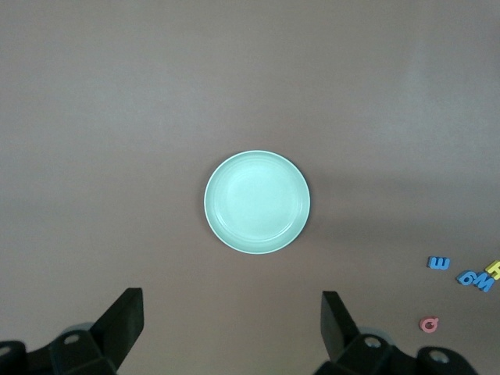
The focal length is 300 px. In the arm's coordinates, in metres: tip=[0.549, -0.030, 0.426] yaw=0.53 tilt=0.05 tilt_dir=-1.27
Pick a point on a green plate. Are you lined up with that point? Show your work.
Green plate: pixel (258, 201)
Spot straight below the gripper: (249, 193)
Error right in the picture ≈ 0.016 m
Error up in the picture ≈ -0.015 m
Picture right, in the arm's axes = (cos(yaw), sin(yaw)) = (cos(0.53), sin(0.53)) = (0.863, 0.506)
Picture up, in the arm's axes = (-sin(yaw), cos(yaw)) = (-0.506, 0.863)
Move = error right × picture right + error up × picture up = 0.016 × (0.863, 0.506) + (-0.015) × (-0.506, 0.863) = (0.021, -0.005) m
Target = tip + move = (0.549, -0.030) + (0.021, -0.005) = (0.570, -0.035) m
Distance to move = √(0.021² + (-0.005)²) = 0.022 m
Lined up (within 0.02 m)? 0.022 ≥ 0.02, so no
